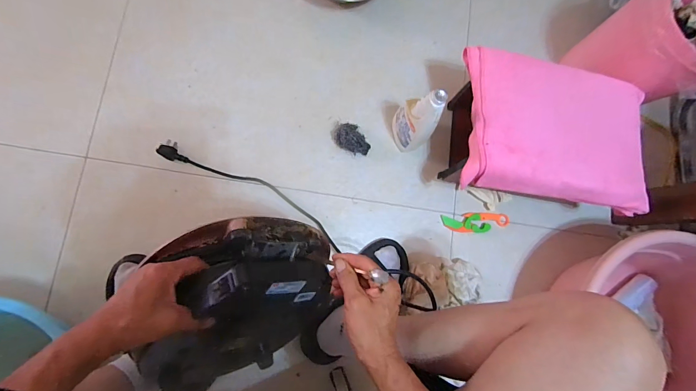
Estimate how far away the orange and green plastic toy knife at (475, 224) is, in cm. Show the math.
Edges: (442, 222), (509, 222)
Actual span across the line of sight: about 15.5 cm
Span in pixels = 509 - 442 = 67 px
Focal length: about 330 px
Distance = focal length * actual span / span in pixels = 330 * 15.5 / 67 = 76.3 cm
